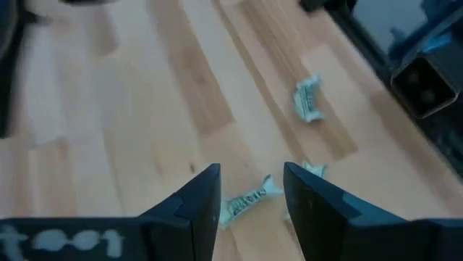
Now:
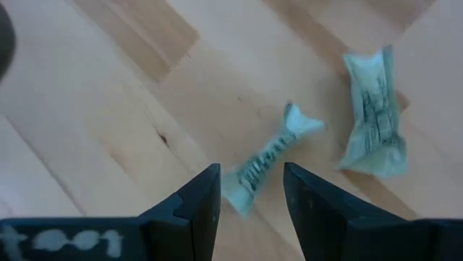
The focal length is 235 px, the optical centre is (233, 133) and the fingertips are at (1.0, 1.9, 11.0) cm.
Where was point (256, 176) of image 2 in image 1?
[238, 208]
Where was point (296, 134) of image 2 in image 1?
[267, 192]
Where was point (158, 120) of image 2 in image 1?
[195, 158]
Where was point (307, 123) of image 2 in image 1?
[274, 189]
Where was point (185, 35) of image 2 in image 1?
[228, 117]
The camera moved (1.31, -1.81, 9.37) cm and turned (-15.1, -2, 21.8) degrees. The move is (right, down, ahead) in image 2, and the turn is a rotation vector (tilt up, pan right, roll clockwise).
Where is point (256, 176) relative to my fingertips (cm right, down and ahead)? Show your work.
Same point in image 1: (238, 208)
Lens distortion: small
Without the rotation = (238, 208) rotated by (15.1, 2, -21.8) degrees = (261, 137)
Shift in y = 137 - 176 = -39 px
Pixels from centre = 137 - 133 = 4 px
Depth = (focal length · move down - pixels from centre · move ahead) / shift = (235 · (-1.81) - 4 · 9.37) / (-39) = (-425.35 - 37.48) / (-39) = -462.83 / (-39) = 11.9 cm
Right of the camera = (x - centre x) · depth / focal length = (256 - 233) · 11.9 / 235 = 1.2 cm
Down from the camera = (y - centre y) · depth / focal length = (176 - 133) · 11.9 / 235 = 2.2 cm
Offset = (right, down, depth) - fingertips = (1.2, 2.2, 11.9) - (1.0, 1.9, 11.0) = (0.2, 0.3, 0.9) cm
Is that point where the fingertips would close? maybe
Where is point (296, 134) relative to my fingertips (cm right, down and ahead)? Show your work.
Same point in image 1: (267, 192)
Lens distortion: small
Without the rotation = (267, 192) rotated by (15.1, 2, -21.8) degrees = (282, 113)
Shift in y = 113 - 134 = -21 px
Pixels from centre = 113 - 133 = -20 px
Depth = (focal length · move down - pixels from centre · move ahead) / shift = (235 · (-1.81) - (-20) · 9.37) / (-21) = (-425.35 - (-187.4)) / (-21) = -237.95 / (-21) = 11.3 cm
Right of the camera = (x - centre x) · depth / focal length = (296 - 233) · 11.3 / 235 = 3.0 cm
Down from the camera = (y - centre y) · depth / focal length = (134 - 133) · 11.3 / 235 = 0.0 cm
Offset = (right, down, depth) - fingertips = (3.0, 0.0, 11.3) - (1.0, 1.9, 11.0) = (2.0, -1.9, 0.3) cm
Is that point where the fingertips would close? maybe
